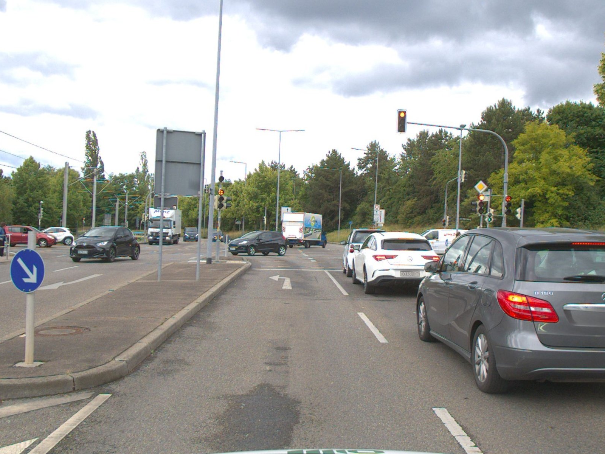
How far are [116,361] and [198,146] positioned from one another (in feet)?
33.2

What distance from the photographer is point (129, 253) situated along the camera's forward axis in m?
27.9

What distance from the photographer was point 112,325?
8422 millimetres

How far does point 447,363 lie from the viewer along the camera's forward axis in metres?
6.94

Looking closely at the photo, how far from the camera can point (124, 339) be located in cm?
740

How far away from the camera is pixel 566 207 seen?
216 feet

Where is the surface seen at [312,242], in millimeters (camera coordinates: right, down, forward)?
(973, 1495, 62422)

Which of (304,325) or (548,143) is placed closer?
(304,325)

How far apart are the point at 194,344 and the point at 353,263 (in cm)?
1230

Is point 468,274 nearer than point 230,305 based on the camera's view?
Yes

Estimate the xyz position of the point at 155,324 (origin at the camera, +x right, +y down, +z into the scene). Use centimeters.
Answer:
(-208, 130, 862)

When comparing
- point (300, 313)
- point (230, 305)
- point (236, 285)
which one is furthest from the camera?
point (236, 285)

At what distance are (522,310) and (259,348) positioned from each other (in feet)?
11.4

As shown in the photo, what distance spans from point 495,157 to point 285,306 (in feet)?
222

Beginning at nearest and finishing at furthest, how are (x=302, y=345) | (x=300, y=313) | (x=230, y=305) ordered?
(x=302, y=345) < (x=300, y=313) < (x=230, y=305)

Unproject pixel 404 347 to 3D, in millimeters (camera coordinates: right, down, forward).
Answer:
(1317, 1489, 7903)

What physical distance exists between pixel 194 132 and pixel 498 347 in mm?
11665

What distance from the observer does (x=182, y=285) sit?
14422 mm

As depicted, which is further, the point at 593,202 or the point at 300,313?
the point at 593,202

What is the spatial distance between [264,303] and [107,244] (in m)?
15.5

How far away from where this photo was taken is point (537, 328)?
17.3ft

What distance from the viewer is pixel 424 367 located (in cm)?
677

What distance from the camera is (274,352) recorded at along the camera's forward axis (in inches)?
294
